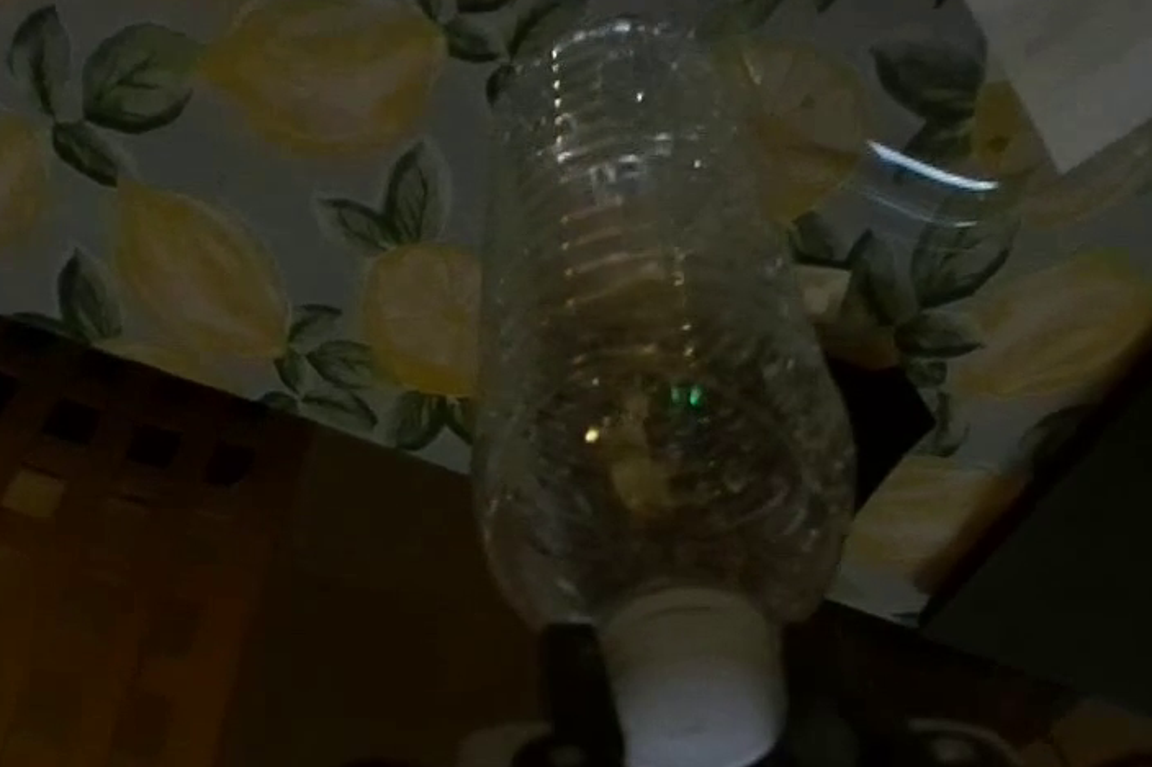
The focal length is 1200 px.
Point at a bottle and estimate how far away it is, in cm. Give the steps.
Position in the image: (660, 422)
Endpoints: (480, 399), (838, 399)
Size in the image = 838 - 480 = 358 px
Real size ~ 6.0 cm
Depth = focal length * real size / size in the image = 1200 * 6.0 / 358 = 20.1 cm
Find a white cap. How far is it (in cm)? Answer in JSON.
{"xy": [689, 643], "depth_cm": 16.1}
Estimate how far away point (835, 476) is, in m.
0.189
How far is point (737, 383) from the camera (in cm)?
18.8
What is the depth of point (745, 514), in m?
0.177
